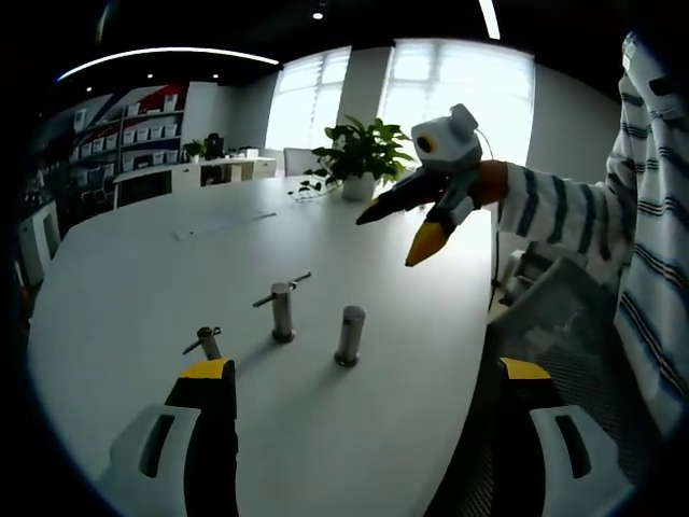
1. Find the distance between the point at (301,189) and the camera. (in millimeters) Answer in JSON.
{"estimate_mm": 743}
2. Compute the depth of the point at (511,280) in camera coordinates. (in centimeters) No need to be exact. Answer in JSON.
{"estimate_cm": 117}
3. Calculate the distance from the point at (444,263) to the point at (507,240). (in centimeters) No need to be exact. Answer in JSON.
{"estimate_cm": 208}
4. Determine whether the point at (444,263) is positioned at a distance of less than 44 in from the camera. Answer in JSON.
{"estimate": true}
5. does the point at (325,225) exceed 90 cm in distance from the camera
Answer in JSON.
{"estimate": false}
